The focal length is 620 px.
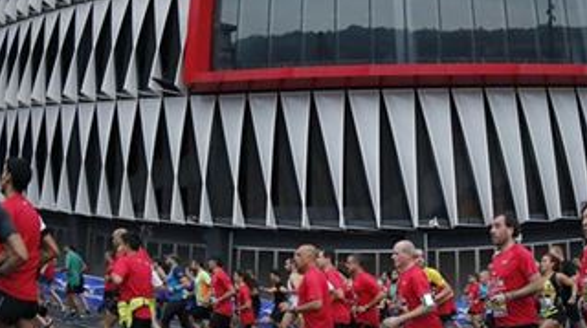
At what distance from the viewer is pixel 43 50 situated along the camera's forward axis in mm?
30898

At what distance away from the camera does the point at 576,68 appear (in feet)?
65.8

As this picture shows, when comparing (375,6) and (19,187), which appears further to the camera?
(375,6)

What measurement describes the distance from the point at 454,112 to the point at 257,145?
7034 millimetres

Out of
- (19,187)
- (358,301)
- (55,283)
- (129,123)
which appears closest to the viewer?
(19,187)

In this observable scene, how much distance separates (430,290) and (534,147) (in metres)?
15.4

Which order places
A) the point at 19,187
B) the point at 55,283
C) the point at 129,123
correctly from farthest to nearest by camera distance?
the point at 129,123 → the point at 55,283 → the point at 19,187

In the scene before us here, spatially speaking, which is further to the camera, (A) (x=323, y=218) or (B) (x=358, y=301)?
(A) (x=323, y=218)

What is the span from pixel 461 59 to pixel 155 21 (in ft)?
40.5

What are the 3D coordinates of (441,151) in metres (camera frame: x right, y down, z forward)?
(5.05, -0.43, 20.83)

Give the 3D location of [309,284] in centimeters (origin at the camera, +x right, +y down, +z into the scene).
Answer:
(22, 155, 821)

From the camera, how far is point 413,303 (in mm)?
7391

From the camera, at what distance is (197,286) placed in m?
13.3

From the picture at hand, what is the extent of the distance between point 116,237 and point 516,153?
615 inches

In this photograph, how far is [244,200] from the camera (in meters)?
22.7

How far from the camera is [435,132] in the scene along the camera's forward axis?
821 inches

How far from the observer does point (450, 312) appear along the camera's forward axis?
1264cm

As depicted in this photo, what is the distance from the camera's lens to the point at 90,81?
2764cm

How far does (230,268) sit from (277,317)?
7.80m

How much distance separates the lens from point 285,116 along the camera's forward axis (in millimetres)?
22077

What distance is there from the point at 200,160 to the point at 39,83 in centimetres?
1160

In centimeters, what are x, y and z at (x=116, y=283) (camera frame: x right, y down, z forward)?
(-228, 154, 866)
